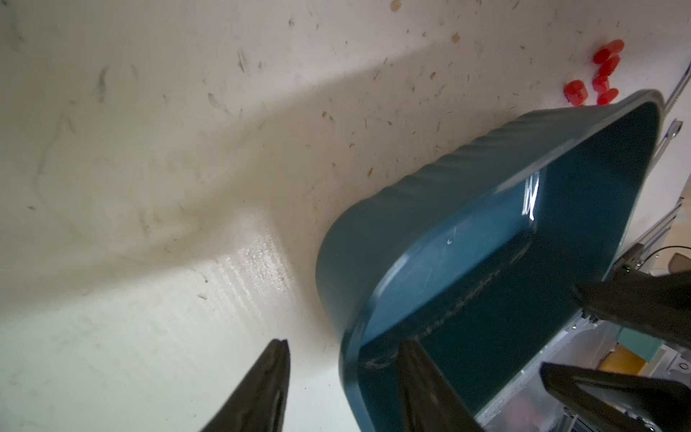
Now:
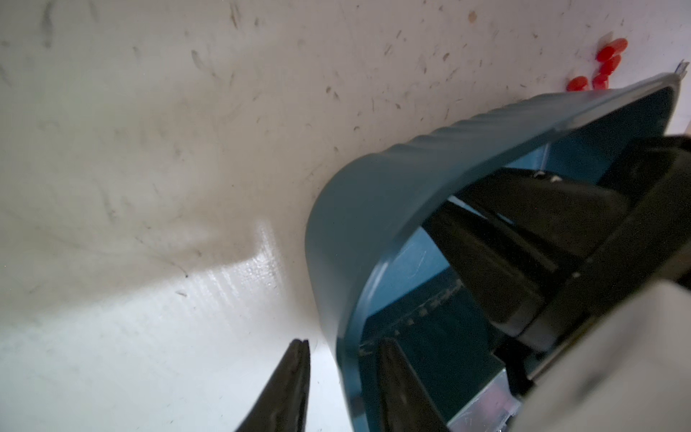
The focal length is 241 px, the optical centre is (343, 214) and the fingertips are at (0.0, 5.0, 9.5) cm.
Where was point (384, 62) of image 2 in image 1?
[374, 86]
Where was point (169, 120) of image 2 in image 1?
[191, 150]
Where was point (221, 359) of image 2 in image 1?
[237, 357]
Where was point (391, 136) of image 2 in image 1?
[385, 150]
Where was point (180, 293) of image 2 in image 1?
[201, 296]
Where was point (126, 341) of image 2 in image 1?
[157, 339]
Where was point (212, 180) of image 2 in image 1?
[227, 197]
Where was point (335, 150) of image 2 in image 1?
[334, 166]
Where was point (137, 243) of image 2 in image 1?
[166, 253]
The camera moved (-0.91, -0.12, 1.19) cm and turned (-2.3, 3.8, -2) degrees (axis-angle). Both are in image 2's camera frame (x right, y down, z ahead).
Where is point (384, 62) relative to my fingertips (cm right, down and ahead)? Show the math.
In image 1: (374, 86)
Lens distortion: small
Corrected for the turn = (374, 86) rotated by (2.3, -3.8, 2) degrees = (363, 75)
Parallax in x = 363 - 384 = -21 px
Pixels from centre = 363 - 343 = 20 px
Depth = (focal length · move right - pixels from centre · move ahead) / parallax = (241 · (-0.91) - 20 · 1.19) / (-21) = (-219.31 - 23.8) / (-21) = -243.11 / (-21) = 11.6 cm
Right of the camera ≈ 2.0 cm
Down from the camera ≈ -6.9 cm
Offset = (right, down, depth) - fingertips = (2.0, -6.9, 11.6) - (0.0, 5.0, 9.5) = (2.0, -11.9, 2.1) cm
Between the fingers? no
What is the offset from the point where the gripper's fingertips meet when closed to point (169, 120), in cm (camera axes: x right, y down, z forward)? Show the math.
In image 1: (191, 150)
Lens distortion: small, but non-square pixels can throw off triangulation
Depth ≈ 8.0 cm
Right of the camera ≈ -5.8 cm
Down from the camera ≈ -2.9 cm
Offset = (right, down, depth) - fingertips = (-5.8, -2.9, 8.0) - (0.0, 5.0, 9.5) = (-5.8, -7.9, -1.5) cm
Between the fingers? no
